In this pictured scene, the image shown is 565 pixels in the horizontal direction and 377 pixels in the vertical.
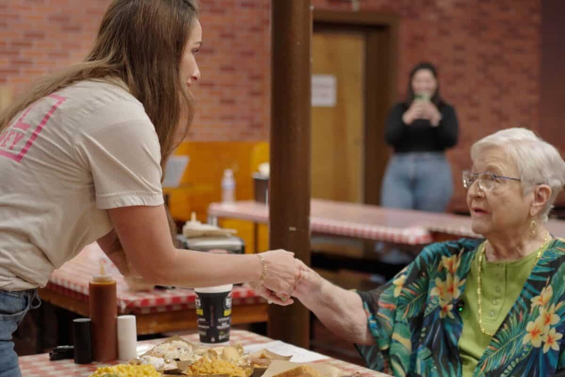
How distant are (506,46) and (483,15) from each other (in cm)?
46

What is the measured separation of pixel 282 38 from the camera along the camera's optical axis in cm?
261

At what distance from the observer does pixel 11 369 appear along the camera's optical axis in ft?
5.48

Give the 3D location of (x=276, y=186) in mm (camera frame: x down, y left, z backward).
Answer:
(-7, 18, -2660)

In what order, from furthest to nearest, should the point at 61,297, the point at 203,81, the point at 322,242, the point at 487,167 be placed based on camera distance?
the point at 203,81, the point at 322,242, the point at 61,297, the point at 487,167

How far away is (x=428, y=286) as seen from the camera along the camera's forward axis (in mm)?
2531

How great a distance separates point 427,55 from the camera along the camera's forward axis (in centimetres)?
913

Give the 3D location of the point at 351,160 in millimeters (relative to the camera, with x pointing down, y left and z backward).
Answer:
(-298, -740, -9023)

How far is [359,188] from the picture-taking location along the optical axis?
910 centimetres

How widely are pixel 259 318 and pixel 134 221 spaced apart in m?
1.43

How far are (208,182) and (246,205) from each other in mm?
1613

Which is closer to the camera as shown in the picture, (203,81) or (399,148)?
(399,148)

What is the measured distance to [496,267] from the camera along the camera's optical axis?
95.6 inches

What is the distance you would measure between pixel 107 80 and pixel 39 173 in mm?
236

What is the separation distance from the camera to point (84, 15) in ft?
24.8

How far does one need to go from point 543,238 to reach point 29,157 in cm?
149

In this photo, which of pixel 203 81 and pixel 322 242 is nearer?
pixel 322 242

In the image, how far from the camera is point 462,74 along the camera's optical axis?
932 centimetres

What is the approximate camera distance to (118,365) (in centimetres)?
178

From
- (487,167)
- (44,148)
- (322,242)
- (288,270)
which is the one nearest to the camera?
(44,148)

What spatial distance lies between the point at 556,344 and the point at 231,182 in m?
4.73

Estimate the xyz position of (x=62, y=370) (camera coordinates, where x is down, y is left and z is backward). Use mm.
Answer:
(448, 542, -2092)

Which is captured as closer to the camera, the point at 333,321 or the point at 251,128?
the point at 333,321
